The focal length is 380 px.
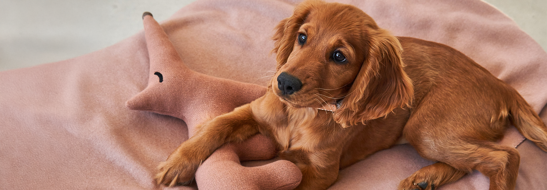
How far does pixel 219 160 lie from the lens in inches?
88.1

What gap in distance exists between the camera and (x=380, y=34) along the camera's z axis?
2055 mm

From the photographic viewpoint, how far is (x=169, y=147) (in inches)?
104

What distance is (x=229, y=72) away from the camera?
10.8ft

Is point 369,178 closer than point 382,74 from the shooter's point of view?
No

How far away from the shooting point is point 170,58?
9.32 feet

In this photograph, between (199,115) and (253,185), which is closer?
(253,185)

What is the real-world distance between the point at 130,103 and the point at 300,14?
4.26ft

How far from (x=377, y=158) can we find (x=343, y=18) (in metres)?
1.19

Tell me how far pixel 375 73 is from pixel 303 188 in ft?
2.76

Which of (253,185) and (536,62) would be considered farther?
(536,62)

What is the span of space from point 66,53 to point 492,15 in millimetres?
4659

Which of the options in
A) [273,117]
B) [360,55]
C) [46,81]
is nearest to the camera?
[360,55]

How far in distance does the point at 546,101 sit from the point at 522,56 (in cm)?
50

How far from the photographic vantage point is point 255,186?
2.11 m

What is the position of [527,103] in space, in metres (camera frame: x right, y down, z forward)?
(1.82, 0.06, 2.69)

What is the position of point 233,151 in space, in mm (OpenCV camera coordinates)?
(-258, 359, 2396)

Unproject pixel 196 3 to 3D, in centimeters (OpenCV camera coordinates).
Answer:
(-80, -95, 392)

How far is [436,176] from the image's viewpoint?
255cm

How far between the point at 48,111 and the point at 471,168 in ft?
9.78

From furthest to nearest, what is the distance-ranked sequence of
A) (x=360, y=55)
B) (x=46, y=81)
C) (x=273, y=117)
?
(x=46, y=81), (x=273, y=117), (x=360, y=55)

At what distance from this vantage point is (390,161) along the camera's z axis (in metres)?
2.74

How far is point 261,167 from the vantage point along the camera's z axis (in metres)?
2.26
